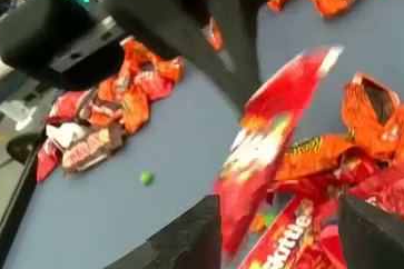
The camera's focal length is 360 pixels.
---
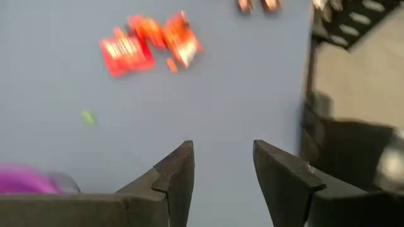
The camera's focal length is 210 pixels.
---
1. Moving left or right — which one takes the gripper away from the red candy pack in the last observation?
right
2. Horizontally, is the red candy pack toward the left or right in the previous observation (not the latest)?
right
